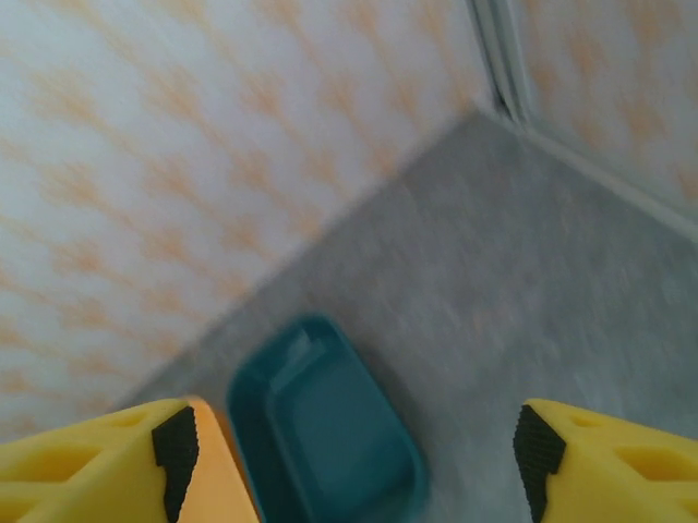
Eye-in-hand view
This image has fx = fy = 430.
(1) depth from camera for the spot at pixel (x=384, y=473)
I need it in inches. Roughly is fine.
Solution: approximately 17 in
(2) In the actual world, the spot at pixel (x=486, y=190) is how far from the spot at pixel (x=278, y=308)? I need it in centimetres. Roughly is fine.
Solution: approximately 32 cm
